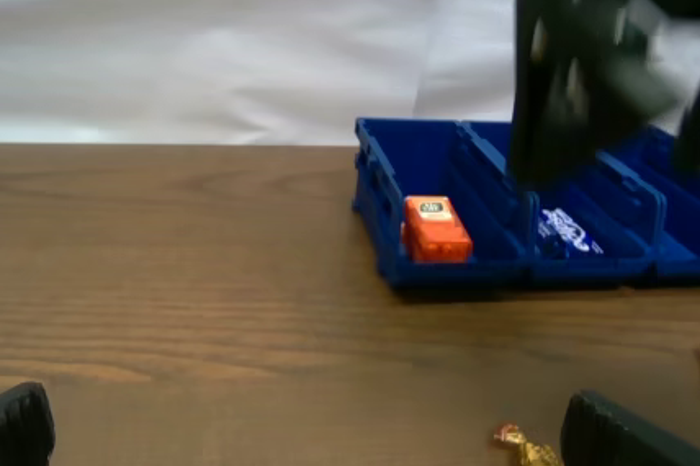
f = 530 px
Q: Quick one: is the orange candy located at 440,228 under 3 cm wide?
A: No.
